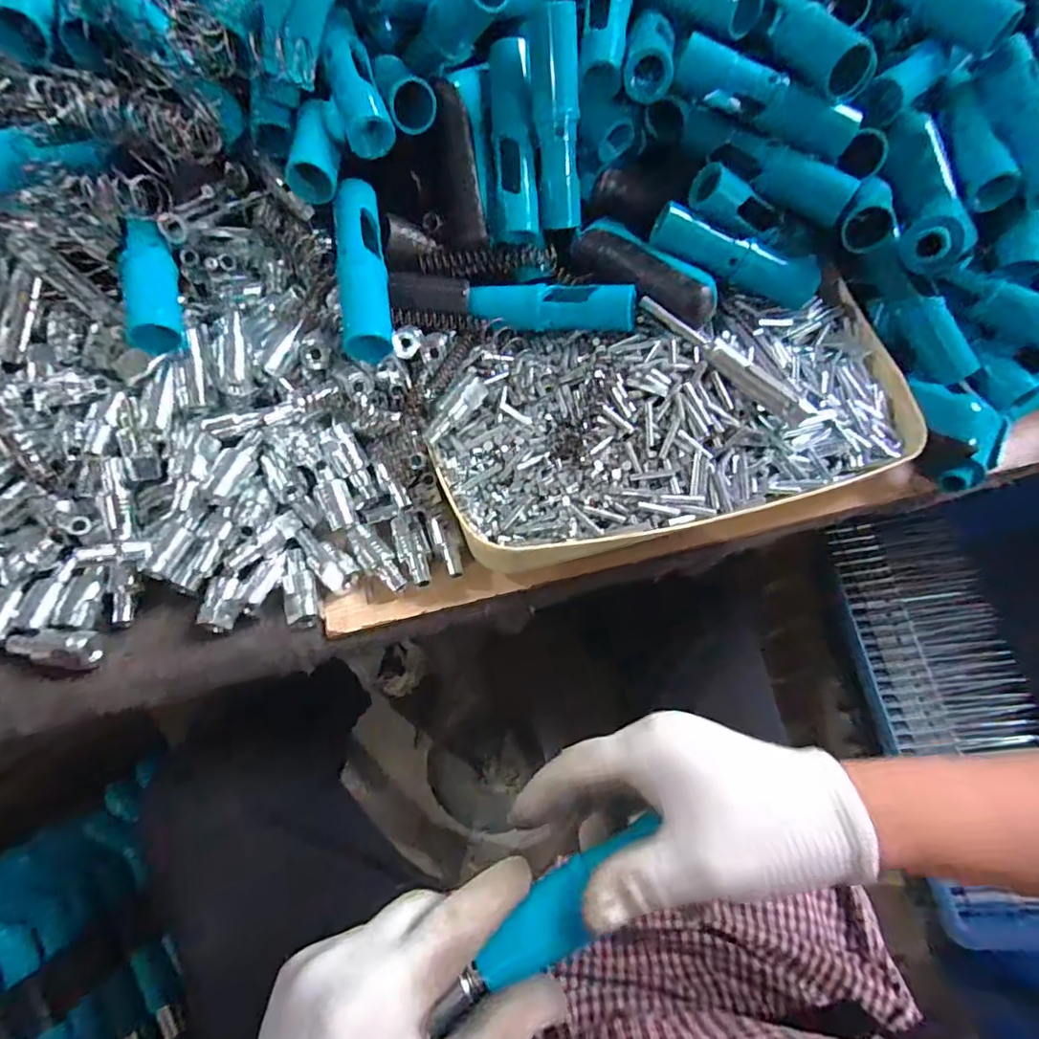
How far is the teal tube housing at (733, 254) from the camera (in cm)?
38.7
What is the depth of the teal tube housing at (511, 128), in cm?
37.1
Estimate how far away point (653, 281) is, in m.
0.368
